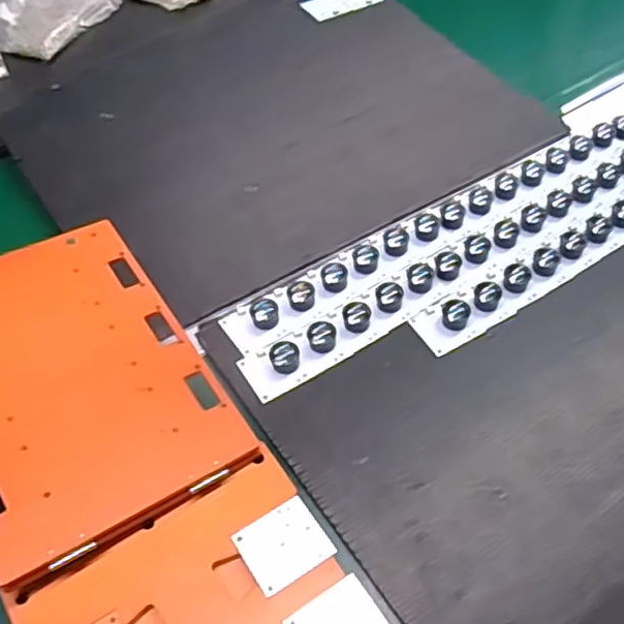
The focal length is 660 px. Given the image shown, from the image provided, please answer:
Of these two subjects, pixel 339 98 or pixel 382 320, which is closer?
pixel 382 320

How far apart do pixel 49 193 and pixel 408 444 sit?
40.6 centimetres

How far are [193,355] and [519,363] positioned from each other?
0.24 meters

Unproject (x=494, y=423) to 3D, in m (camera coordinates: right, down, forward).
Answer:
(0.131, 0.080, 0.458)

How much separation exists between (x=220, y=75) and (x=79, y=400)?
1.506ft

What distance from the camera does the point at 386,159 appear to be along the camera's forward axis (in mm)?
664

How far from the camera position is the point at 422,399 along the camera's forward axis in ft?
1.55

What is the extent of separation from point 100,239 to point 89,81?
304 mm

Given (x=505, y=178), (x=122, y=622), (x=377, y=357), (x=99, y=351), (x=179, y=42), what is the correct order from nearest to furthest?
1. (x=122, y=622)
2. (x=99, y=351)
3. (x=377, y=357)
4. (x=505, y=178)
5. (x=179, y=42)

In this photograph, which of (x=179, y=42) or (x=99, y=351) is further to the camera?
(x=179, y=42)

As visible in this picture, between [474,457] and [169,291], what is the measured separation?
284 millimetres

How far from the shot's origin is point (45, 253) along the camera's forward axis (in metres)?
0.51

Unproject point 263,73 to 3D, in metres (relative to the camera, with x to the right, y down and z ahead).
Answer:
(-0.051, -0.261, 0.760)

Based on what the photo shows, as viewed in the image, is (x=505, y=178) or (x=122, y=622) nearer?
(x=122, y=622)

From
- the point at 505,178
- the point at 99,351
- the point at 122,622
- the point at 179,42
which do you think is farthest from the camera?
the point at 179,42

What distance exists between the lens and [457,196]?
601mm

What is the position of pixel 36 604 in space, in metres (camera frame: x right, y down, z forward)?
(-0.153, 0.164, 0.370)

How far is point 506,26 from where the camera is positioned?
4.337ft

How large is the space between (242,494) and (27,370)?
16.4 centimetres

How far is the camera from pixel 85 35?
80.7 centimetres

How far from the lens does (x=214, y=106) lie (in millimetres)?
732

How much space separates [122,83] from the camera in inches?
29.36

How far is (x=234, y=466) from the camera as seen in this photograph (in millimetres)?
410
